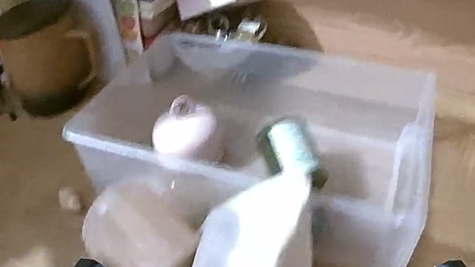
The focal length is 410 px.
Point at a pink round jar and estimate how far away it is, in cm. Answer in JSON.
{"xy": [187, 126], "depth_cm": 32.1}
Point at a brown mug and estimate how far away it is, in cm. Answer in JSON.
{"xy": [46, 55], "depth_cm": 35.8}
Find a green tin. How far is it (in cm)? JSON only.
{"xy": [290, 145], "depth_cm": 29.2}
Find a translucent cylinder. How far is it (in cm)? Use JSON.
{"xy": [136, 232], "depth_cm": 23.0}
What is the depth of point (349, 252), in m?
0.253
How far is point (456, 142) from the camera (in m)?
0.364
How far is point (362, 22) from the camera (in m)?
0.422
